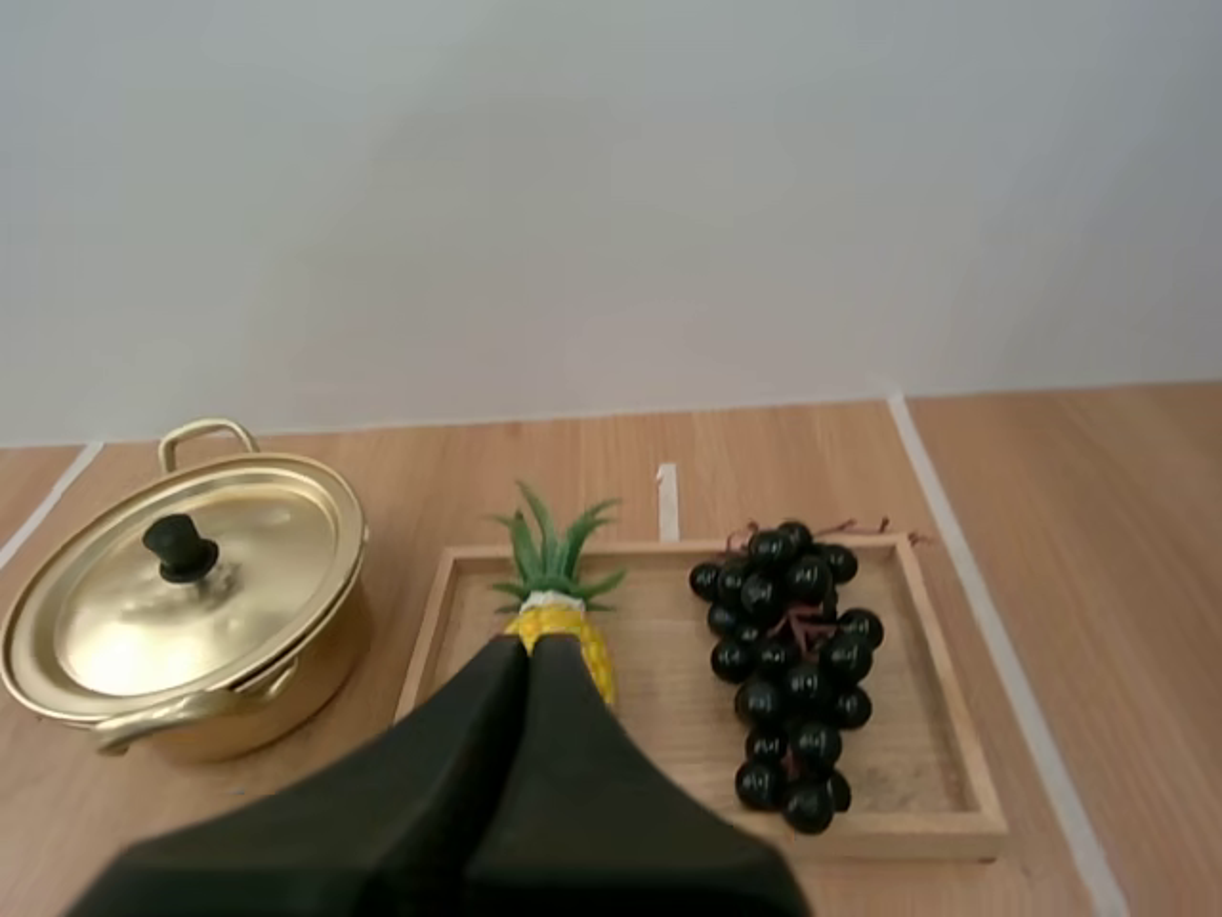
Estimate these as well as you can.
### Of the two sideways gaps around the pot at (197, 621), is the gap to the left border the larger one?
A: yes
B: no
B: no

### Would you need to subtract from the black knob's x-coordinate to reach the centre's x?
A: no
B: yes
A: no

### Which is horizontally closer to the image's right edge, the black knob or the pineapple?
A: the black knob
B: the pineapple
B: the pineapple

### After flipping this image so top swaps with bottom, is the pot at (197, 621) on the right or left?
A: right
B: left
B: left

